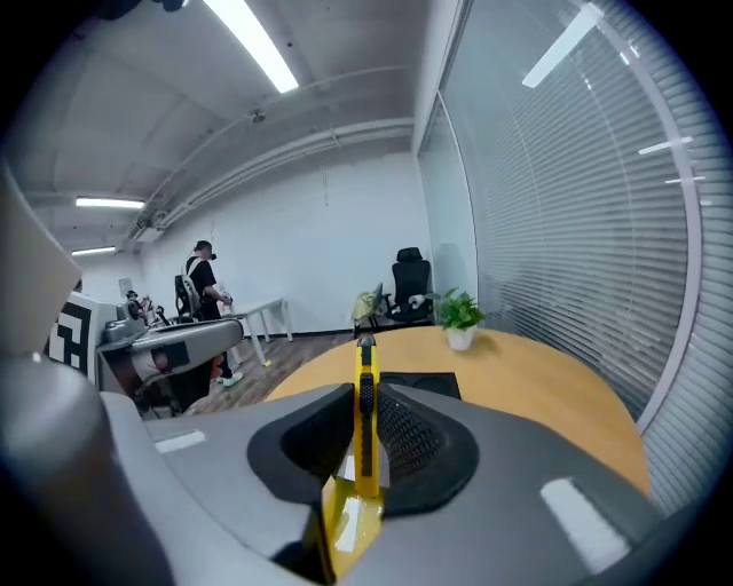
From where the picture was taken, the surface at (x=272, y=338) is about 2.87 meters away.
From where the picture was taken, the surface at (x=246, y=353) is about 2.34 meters away.
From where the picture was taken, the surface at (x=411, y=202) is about 2.17 meters away.
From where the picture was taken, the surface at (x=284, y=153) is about 1.78 meters away.
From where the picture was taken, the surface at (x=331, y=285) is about 2.58 meters away.
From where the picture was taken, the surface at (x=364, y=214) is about 2.30 meters away.
